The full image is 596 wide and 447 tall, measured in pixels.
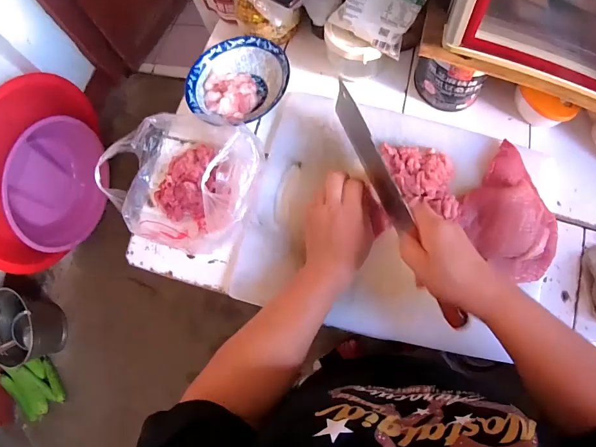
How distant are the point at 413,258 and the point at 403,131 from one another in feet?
0.744

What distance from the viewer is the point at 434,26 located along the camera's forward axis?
39.9 centimetres

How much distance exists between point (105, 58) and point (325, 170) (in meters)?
1.449

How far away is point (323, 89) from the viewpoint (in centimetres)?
56.1

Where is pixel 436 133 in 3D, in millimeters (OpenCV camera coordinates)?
(192, -126, 519)

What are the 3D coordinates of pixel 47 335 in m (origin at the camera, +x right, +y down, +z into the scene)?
(-1.096, 0.484, 1.422)

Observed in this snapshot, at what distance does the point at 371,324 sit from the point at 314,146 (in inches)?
9.61

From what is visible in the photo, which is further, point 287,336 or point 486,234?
point 486,234

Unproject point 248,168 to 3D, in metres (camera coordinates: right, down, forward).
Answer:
(-0.062, -0.068, 0.492)

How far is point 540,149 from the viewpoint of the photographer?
20.25 inches

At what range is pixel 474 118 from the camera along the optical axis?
1.741 feet

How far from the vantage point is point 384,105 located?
1.765 ft

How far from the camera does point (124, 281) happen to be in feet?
4.441

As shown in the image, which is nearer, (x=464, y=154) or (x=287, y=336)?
(x=287, y=336)

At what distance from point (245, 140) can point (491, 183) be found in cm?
32.3

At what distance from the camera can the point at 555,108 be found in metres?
0.467

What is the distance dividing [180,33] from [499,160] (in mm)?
1776

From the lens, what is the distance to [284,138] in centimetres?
53.3

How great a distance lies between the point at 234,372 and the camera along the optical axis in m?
0.365

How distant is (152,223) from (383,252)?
1.018ft
